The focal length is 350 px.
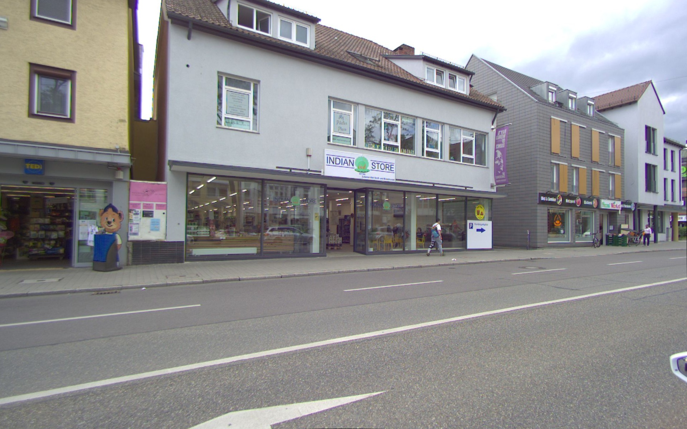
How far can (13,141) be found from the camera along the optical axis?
9178 mm

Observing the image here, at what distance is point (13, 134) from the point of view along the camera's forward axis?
32.3 feet

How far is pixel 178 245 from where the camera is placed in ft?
39.1

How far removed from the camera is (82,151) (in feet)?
32.6

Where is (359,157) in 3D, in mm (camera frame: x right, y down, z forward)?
(571, -2353, 14554)

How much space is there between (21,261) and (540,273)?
630 inches

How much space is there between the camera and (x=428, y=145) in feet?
59.3

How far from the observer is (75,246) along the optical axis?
1081cm

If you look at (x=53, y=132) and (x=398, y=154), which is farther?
(x=398, y=154)

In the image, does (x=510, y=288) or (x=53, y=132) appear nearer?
(x=510, y=288)

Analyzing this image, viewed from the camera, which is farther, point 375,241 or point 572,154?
point 572,154

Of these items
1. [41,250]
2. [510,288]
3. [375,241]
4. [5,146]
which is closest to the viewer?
[510,288]

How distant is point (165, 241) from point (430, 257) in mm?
9788

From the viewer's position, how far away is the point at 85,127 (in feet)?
35.2

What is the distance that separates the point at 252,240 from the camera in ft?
46.4

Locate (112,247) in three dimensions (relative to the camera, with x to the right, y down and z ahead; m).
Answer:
(-6.81, 0.87, 10.29)

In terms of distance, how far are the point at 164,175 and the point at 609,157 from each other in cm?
3104

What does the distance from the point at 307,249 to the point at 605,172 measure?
83.3 ft

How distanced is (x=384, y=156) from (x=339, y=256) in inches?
181

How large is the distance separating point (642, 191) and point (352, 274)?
107 ft

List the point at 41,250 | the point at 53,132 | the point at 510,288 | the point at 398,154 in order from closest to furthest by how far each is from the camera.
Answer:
1. the point at 510,288
2. the point at 53,132
3. the point at 41,250
4. the point at 398,154

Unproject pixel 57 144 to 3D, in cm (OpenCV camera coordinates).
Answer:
(-847, -205, 1033)

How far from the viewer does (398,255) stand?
15.1 meters
